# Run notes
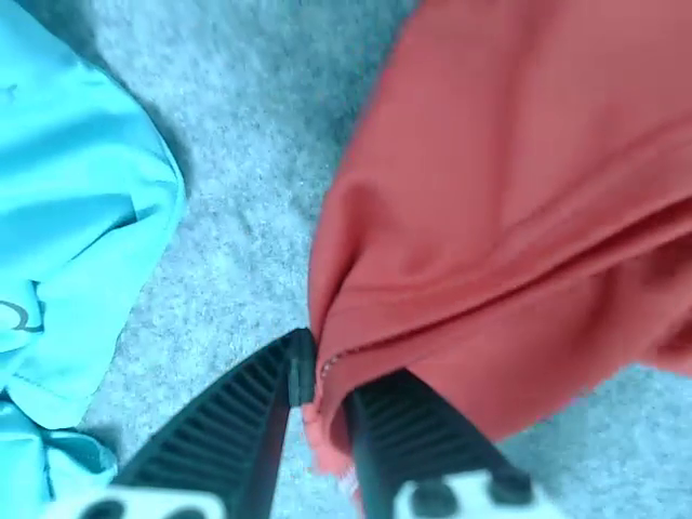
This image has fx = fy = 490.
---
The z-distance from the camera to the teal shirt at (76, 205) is 0.159 m.
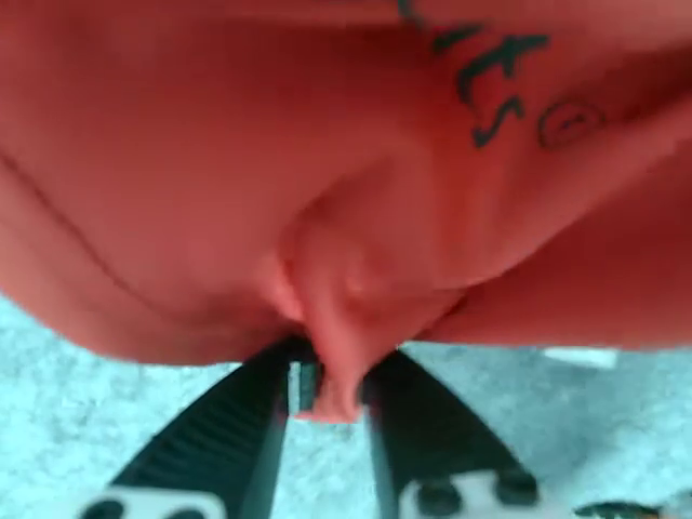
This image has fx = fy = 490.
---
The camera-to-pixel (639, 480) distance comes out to 0.193 m.
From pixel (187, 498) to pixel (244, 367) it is 0.039 m.
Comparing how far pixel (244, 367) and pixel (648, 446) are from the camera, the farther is pixel (648, 446).
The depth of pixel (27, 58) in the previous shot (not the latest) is 0.126 m.
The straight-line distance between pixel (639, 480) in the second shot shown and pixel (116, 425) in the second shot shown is 0.193 m.
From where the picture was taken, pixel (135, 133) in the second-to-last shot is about 0.154 m away.
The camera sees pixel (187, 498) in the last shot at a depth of 0.075 m.
